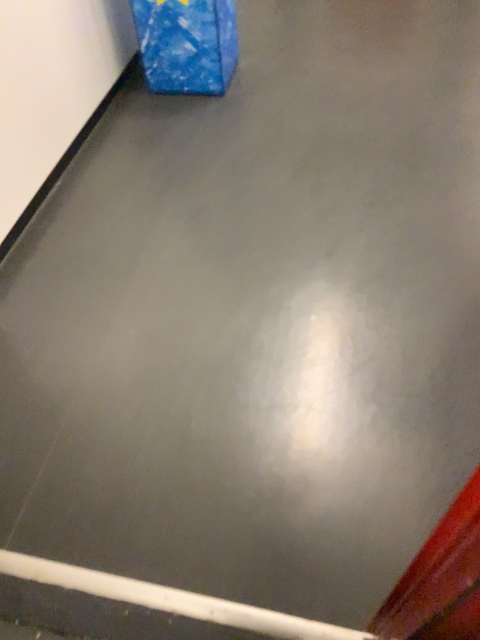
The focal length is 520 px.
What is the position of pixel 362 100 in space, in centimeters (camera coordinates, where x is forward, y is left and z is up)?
(232, -55, 94)

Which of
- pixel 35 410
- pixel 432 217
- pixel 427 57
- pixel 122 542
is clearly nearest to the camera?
pixel 122 542

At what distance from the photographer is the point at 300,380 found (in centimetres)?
141

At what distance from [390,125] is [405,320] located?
1.05 m

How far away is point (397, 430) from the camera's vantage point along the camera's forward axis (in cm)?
131

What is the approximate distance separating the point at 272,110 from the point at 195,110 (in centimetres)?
35

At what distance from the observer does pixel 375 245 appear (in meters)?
1.73

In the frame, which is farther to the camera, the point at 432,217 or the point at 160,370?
the point at 432,217

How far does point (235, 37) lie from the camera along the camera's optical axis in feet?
8.34

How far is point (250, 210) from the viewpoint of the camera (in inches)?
74.3

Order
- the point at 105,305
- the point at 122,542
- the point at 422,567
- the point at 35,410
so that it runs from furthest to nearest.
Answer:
the point at 105,305 → the point at 35,410 → the point at 122,542 → the point at 422,567

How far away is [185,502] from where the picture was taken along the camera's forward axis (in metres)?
1.22

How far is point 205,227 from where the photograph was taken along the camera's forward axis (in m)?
1.84

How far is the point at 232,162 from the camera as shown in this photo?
2.08m

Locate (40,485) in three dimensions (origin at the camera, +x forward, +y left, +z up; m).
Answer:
(1.27, 0.48, -0.42)

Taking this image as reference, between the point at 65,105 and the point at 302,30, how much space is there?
1464 mm

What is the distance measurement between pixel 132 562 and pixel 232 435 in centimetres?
37

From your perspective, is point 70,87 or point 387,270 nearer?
point 387,270

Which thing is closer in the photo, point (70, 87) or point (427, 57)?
point (70, 87)

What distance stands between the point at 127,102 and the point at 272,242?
3.87 feet

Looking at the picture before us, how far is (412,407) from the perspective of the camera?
135 centimetres

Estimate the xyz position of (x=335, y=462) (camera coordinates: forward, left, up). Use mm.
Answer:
(1262, -231, -359)

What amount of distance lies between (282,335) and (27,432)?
736 mm
